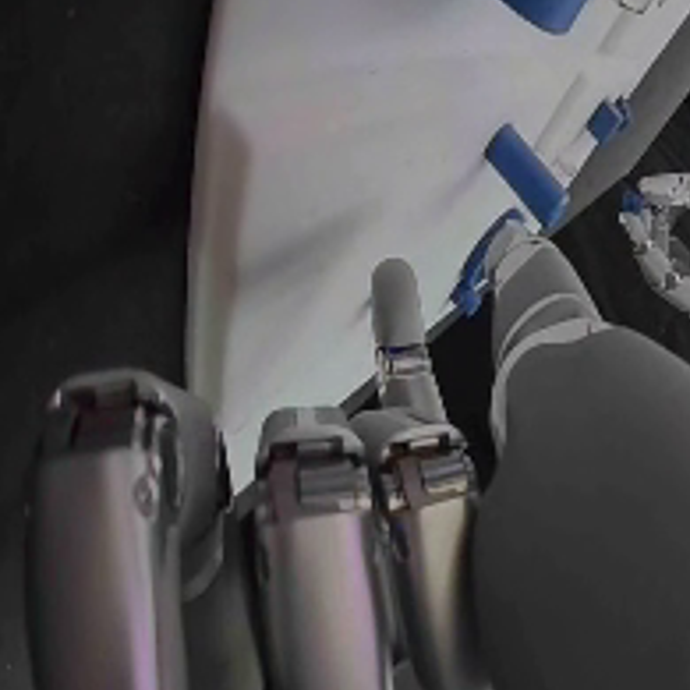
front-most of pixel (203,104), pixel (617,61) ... pixel (203,104)
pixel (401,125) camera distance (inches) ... 5.7
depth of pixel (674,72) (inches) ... 16.4
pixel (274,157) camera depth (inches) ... 4.4
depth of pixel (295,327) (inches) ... 7.0
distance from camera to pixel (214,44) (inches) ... 3.5
